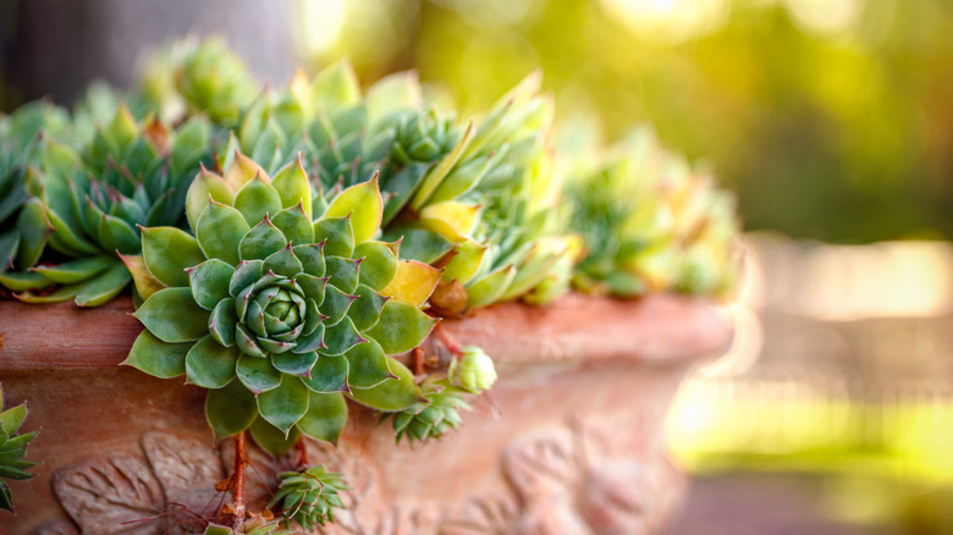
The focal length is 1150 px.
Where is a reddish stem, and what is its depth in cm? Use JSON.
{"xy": [238, 475], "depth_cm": 33.2}
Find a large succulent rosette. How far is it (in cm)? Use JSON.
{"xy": [280, 305], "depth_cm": 31.7}
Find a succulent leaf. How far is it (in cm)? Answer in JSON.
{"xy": [174, 315], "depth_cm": 32.5}
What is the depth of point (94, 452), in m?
0.353
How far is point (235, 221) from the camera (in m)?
0.325
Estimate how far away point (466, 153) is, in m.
0.366
